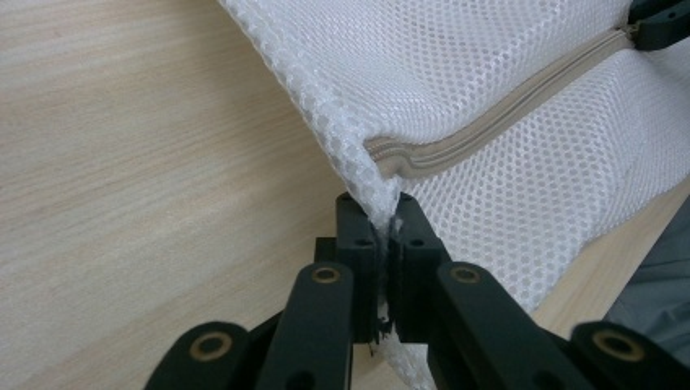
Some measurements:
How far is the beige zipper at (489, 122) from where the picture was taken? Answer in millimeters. 152
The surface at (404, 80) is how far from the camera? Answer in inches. 5.3
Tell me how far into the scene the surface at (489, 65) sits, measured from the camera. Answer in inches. 5.9
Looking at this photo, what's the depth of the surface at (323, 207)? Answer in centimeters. 13.6
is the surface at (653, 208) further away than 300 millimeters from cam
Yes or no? no
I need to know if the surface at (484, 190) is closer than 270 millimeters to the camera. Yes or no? yes
